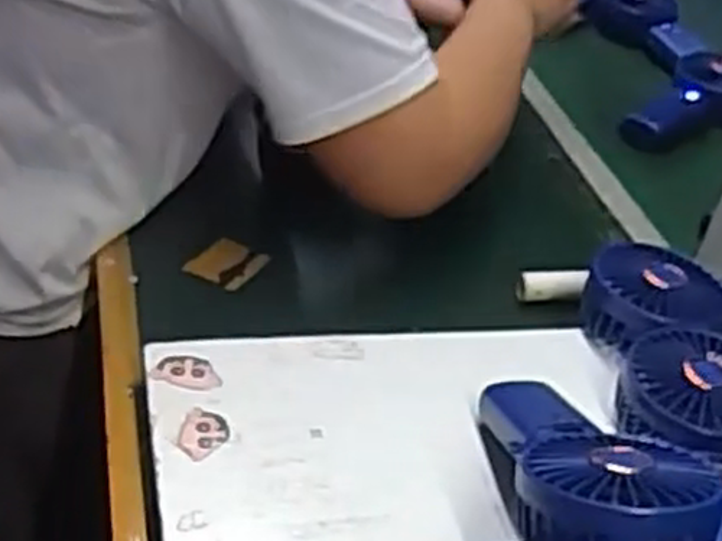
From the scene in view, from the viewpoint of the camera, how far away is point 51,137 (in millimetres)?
744

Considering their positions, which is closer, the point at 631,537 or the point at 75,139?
the point at 631,537

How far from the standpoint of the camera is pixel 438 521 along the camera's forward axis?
54.0 centimetres

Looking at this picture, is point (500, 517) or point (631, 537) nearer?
point (631, 537)

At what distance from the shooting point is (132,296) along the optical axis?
72.7 cm

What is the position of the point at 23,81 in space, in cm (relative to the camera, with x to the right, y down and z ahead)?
(-23.0, -12.8, 72.3)

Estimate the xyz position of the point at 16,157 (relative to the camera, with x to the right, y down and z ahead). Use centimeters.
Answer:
(-24.3, -7.9, 74.2)

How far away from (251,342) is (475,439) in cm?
15.1

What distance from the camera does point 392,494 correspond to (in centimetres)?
55.3

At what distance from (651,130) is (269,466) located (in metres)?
0.637

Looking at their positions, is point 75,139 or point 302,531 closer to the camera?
point 302,531

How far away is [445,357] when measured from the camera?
0.660 metres

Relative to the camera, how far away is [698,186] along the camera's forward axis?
41.81 inches

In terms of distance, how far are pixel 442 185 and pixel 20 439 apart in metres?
0.373

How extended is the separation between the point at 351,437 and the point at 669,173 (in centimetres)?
60.1

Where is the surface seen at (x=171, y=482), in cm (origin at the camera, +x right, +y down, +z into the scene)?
(-10.0, 11.2, 54.5)

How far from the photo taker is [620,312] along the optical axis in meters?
0.671

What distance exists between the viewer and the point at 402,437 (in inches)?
23.21

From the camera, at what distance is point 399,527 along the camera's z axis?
536 mm

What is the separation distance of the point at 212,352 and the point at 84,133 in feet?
0.694

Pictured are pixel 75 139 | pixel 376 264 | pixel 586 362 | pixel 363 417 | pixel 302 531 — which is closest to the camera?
pixel 302 531

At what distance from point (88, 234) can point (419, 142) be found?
0.247 m

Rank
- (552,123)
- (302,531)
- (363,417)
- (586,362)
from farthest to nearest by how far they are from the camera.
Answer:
1. (552,123)
2. (586,362)
3. (363,417)
4. (302,531)
